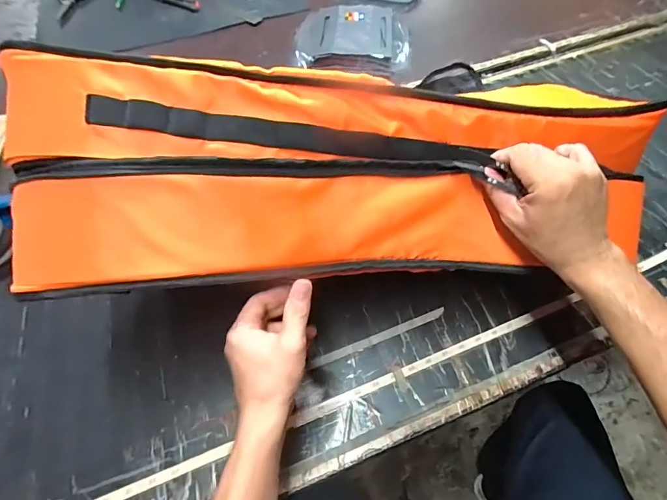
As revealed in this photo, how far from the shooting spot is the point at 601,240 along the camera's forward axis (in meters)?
0.343

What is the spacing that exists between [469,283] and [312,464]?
1.052 ft

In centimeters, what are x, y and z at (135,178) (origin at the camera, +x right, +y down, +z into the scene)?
(-17.5, -6.4, 37.7)

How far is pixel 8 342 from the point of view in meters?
0.609

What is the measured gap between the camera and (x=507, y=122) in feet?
1.281

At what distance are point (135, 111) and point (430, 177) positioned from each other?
288mm

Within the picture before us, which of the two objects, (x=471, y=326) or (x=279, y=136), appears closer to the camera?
(x=279, y=136)

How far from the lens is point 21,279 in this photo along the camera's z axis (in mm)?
384

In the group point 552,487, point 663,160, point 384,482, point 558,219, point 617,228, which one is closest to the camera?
point 558,219

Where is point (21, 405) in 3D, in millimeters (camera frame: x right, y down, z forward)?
(-393, 198, 550)

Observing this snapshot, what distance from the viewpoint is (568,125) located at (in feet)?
1.259

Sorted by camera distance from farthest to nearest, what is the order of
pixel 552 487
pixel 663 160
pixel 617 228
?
pixel 663 160 → pixel 552 487 → pixel 617 228

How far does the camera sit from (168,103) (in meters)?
0.384

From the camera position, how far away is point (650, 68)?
0.812 meters

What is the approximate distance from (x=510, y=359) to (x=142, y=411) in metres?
0.478

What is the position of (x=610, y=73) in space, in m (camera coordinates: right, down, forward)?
(0.611, -0.388, 0.823)

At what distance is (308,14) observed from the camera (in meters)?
1.022

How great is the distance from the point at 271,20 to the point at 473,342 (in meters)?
0.939

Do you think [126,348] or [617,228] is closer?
[617,228]

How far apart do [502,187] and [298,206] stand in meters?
0.204

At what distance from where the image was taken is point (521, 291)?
55.8 cm

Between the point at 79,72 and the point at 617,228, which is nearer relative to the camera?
the point at 79,72

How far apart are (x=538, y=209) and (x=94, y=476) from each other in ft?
1.872
